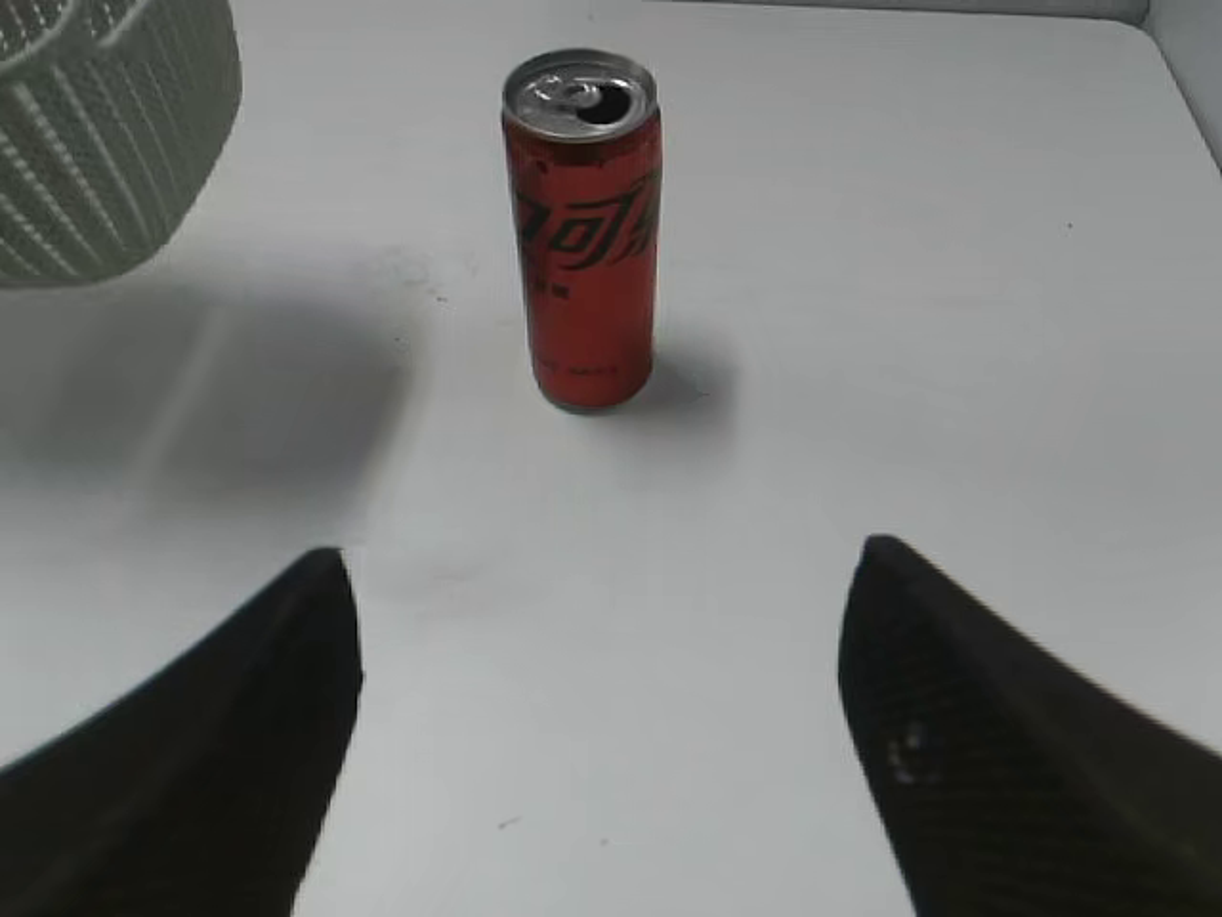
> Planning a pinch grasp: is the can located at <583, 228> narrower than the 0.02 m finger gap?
No
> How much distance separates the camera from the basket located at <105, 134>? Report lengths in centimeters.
Approximately 27.6 cm
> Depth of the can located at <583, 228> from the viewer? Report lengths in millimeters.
Approximately 325 mm
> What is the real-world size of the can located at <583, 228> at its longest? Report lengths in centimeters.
Approximately 14.4 cm
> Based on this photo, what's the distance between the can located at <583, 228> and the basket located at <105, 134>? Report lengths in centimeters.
Approximately 14.7 cm
